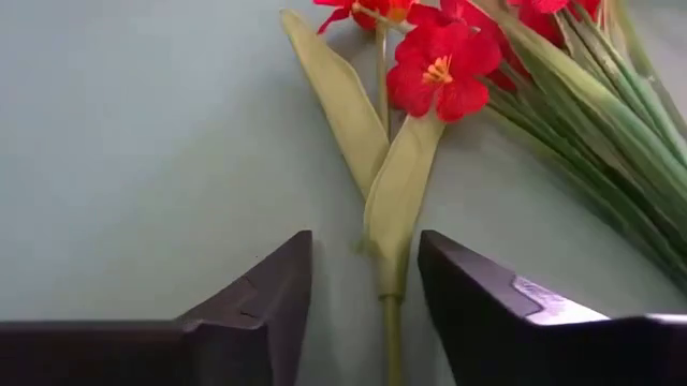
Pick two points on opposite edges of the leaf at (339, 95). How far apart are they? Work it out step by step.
Physical size ≈ 1.6 cm
Edges: (321, 104), (362, 85)
Apparent size = √((362 - 321)² + (104 - 85)²) = 45 px
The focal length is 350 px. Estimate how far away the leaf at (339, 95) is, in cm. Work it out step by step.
Depth = focal length × physical size / apparent size = 350 × 1.6 / 45 = 12.4 cm
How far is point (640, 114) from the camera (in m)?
0.11
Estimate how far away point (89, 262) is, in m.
0.11
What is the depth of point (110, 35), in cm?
16.4
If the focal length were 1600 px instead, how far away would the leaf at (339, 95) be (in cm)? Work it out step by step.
Depth = focal length × physical size / apparent size = 1600 × 1.6 / 45 = 56.9 cm
